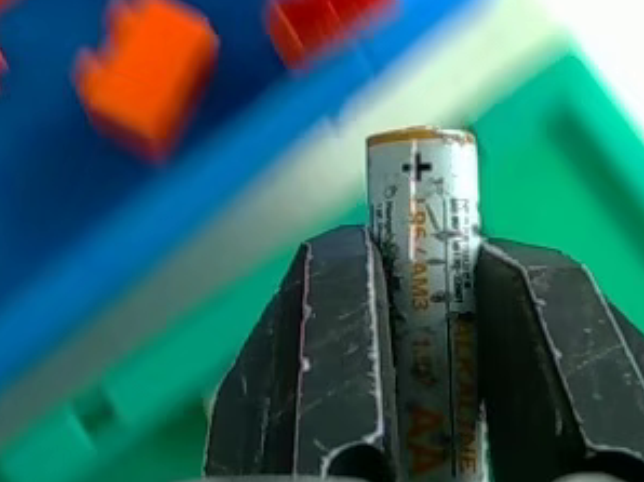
To bring the orange brick at pixel (141, 89) to the blue bin at pixel (44, 219), should the robot move it toward the left or the right side of the image? Return JSON.
=> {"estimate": "left"}
If the gripper fingers can only open to 4 cm, is the orange brick at pixel (141, 89) too wide to fit between them? Return JSON.
=> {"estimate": false}
Does the orange brick at pixel (141, 89) need to move down or up in the image so that it reaches the blue bin at pixel (44, 219)? Return JSON.
=> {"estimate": "down"}
